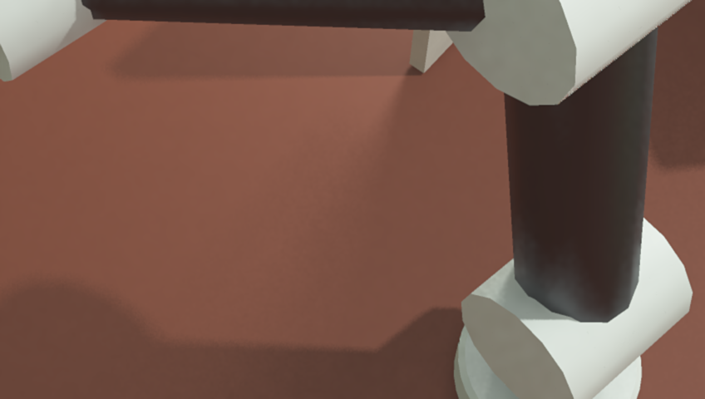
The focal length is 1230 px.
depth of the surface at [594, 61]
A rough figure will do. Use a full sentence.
From the viewpoint of this photo, the surface at [594, 61] is 49 cm away.
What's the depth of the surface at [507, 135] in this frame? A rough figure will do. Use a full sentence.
The z-distance from the camera to the surface at [507, 135] is 60 cm.
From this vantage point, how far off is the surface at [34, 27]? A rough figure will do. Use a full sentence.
From the viewpoint of this photo, the surface at [34, 27] is 54 cm away.
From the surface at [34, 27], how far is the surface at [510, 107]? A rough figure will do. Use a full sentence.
The 3D distance between the surface at [34, 27] and the surface at [510, 107] comes to 22 cm.
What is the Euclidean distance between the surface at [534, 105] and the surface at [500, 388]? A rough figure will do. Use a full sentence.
Between the surface at [534, 105] and the surface at [500, 388], the distance is 29 cm.
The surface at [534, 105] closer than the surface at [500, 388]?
Yes
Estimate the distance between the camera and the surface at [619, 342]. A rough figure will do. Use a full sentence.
The distance from the camera to the surface at [619, 342] is 69 cm.
